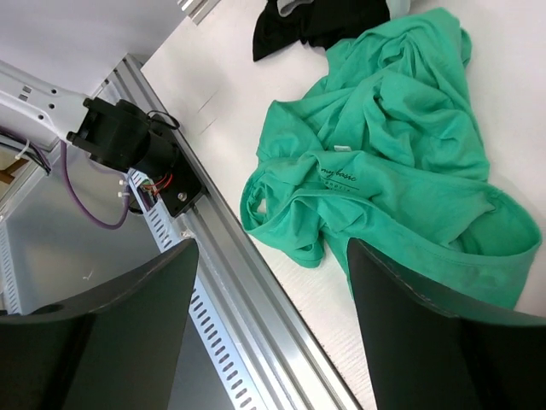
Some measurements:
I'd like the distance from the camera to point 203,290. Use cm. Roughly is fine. 45 cm
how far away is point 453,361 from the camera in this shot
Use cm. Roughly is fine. 6 cm
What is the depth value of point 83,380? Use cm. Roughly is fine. 7 cm
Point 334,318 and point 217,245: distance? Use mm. 187 mm
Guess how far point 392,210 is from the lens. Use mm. 308 mm
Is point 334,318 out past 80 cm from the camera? No
